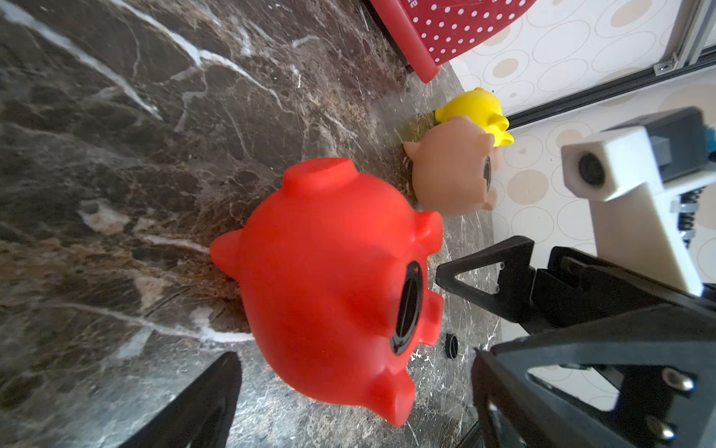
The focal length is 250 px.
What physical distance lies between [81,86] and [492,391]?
0.662 ft

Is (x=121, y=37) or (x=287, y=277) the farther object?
(x=121, y=37)

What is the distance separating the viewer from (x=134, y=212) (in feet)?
0.398

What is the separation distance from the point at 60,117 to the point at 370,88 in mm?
269

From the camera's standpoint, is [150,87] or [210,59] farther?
[210,59]

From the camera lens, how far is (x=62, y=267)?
0.335ft

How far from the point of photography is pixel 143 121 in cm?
12.8

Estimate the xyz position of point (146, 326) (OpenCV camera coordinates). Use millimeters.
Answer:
(-100, 46, 120)

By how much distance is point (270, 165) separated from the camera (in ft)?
0.601

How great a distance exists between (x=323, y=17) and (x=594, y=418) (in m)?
0.334

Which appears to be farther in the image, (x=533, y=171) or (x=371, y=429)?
(x=533, y=171)

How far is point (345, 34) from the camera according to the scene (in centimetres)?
27.5

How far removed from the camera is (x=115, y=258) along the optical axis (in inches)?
4.50

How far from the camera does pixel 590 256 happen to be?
0.568 feet

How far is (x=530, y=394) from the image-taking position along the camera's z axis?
71mm

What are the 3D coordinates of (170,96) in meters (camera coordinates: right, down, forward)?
(-0.102, -0.066, 0.139)

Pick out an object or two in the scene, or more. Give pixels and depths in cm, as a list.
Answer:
- loose black plug (449, 345): 38.6 cm
- pig (325, 278): 9.7 cm
- peach-pink piggy bank (449, 175): 29.7 cm

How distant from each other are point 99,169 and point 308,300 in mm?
112
